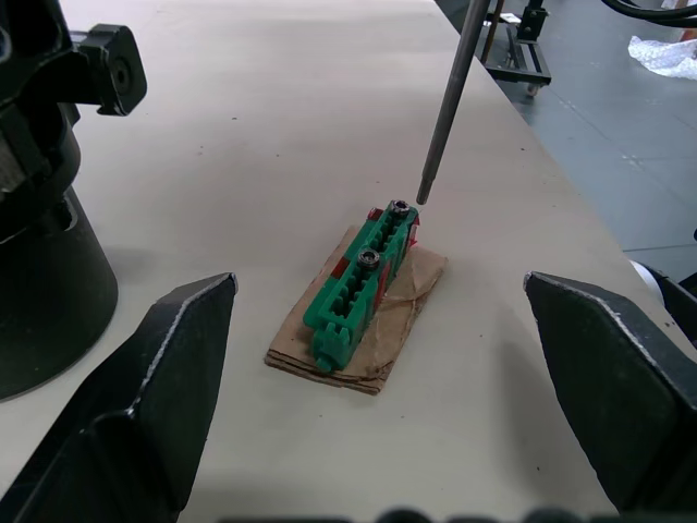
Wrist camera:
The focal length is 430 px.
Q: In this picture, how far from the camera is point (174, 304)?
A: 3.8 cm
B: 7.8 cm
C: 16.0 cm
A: B
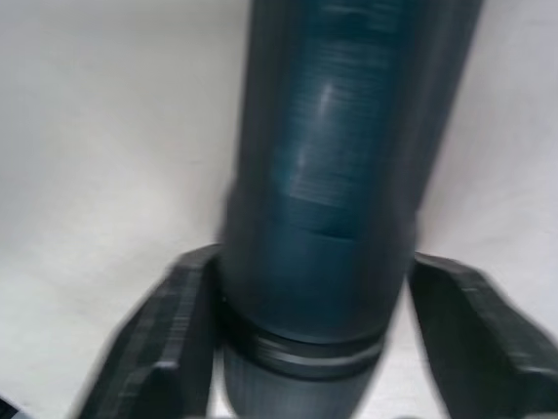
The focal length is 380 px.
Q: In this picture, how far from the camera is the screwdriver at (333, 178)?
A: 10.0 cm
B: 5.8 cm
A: B
